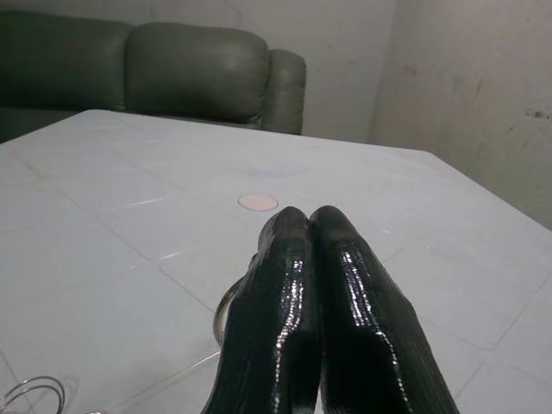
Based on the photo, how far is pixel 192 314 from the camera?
0.236m

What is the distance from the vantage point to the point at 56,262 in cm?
27.0

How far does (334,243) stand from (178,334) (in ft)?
0.585

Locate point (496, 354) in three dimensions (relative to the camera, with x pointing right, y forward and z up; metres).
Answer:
(0.149, 0.232, -0.103)

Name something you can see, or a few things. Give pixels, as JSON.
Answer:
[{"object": "small metal ring", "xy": [222, 310]}]

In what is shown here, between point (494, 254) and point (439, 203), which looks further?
point (439, 203)

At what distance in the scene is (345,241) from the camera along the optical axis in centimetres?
7.3

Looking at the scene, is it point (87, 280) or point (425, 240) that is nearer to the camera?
point (87, 280)

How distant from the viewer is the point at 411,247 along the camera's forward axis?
36.0 centimetres

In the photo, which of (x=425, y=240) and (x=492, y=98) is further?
(x=492, y=98)

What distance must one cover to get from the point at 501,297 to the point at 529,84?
27.72 inches

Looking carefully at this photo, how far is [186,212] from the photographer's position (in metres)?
0.374

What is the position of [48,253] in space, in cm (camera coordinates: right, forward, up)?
(-17.9, 28.1, -4.2)

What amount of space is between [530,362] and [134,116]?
842 mm

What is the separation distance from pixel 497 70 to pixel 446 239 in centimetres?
70.7

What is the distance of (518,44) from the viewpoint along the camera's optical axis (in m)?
0.818

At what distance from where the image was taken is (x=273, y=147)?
721 millimetres

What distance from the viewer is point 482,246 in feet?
1.255
